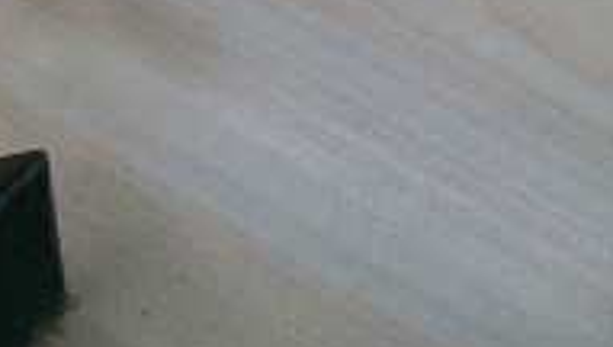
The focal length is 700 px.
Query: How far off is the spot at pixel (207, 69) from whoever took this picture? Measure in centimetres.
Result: About 11.7 centimetres.
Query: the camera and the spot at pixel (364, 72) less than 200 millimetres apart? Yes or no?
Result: yes
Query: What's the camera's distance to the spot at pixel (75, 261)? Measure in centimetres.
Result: About 10.5 centimetres.
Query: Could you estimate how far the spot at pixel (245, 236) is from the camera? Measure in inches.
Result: The camera is 4.1 inches from the spot at pixel (245, 236).
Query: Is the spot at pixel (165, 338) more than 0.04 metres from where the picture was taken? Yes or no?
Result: yes
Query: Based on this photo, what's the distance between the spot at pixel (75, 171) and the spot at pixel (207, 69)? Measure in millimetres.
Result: Roughly 27 millimetres.
